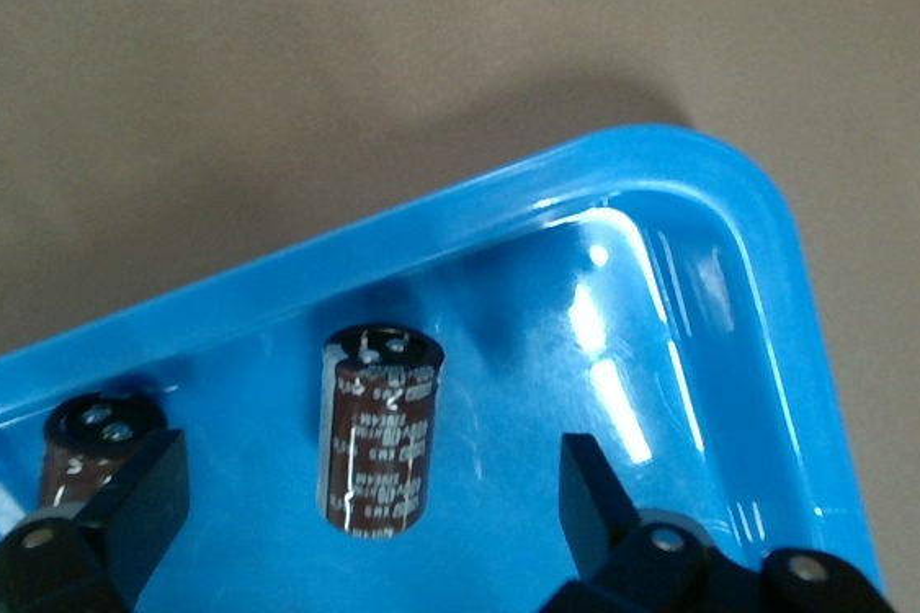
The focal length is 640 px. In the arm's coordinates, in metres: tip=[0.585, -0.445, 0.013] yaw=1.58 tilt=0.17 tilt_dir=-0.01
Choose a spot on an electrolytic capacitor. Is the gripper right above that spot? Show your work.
Electrolytic capacitor: at (378, 425)
Going straight down, the gripper lands at: (373, 467)
Gap right in the picture ≈ 0.002 m
Gap up in the picture ≈ 0.021 m
Picture right, in the arm's axes = (cos(yaw), sin(yaw)) = (cos(1.58), sin(1.58)) = (-0.009, 1.000)
Picture up, in the arm's axes = (-sin(yaw), cos(yaw)) = (-1.000, -0.009)
Move = gap right * picture right + gap up * picture up = 0.002 * (-0.009, 1.000) + 0.021 * (-1.000, -0.009) = (-0.021, 0.002) m
Goal = tip + move = (0.585, -0.445) + (-0.021, 0.002) = (0.564, -0.443) m
Length of the move = sqrt((-0.021)^2 + 0.002^2) = 0.021 m
Lined up (within 0.02 m)? 0.021 >= 0.02, so no
